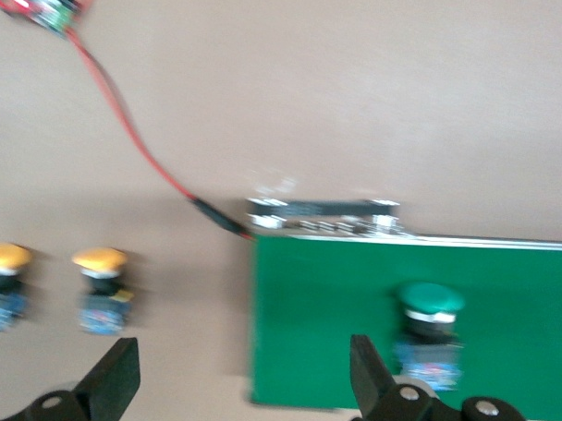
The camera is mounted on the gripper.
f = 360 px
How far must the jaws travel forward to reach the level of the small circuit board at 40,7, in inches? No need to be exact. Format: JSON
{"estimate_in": 7}

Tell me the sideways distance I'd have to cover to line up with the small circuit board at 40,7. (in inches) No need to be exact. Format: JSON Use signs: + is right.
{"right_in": -8}

